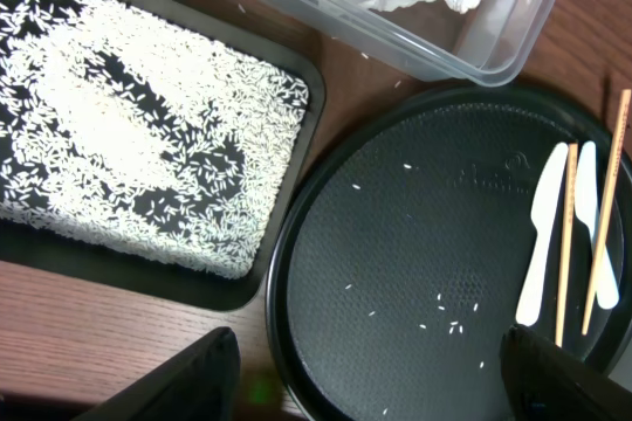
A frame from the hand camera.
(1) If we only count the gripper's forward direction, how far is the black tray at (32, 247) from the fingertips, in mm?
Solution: 148 mm.
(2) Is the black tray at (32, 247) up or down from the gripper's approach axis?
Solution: Down.
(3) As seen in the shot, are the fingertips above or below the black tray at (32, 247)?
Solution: Below.
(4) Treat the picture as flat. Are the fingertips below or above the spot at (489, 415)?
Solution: Above.
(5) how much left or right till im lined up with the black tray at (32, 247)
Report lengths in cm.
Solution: Left: 23.1 cm.
